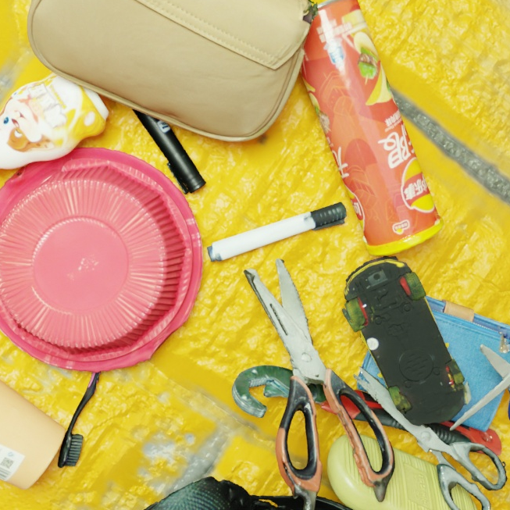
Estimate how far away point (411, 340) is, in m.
0.608
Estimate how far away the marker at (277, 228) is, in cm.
64.4
